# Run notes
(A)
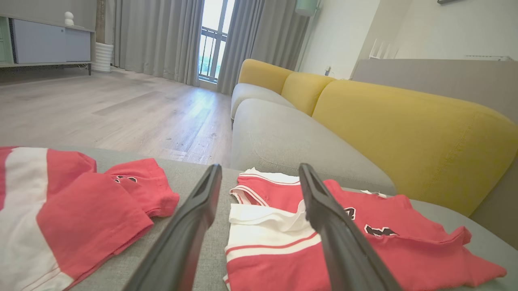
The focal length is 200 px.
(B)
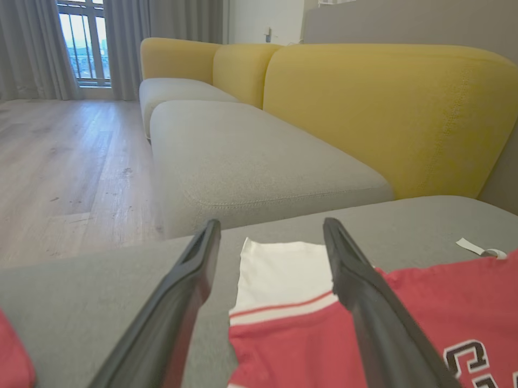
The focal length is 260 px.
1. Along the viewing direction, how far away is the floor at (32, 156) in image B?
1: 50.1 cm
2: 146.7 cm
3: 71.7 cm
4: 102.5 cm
2
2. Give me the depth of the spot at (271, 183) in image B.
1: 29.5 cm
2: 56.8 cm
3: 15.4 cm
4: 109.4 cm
2
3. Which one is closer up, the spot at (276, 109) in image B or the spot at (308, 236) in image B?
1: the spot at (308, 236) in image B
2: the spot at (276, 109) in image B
1
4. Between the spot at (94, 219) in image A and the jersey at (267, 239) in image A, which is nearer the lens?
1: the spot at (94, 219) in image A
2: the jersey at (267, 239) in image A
1
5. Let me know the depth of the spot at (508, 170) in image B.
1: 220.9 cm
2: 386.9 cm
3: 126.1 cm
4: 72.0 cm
4
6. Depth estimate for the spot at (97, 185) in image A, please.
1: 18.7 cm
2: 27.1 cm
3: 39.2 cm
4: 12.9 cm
1
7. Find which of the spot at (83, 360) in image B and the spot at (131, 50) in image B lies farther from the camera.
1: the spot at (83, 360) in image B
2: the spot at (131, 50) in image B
2
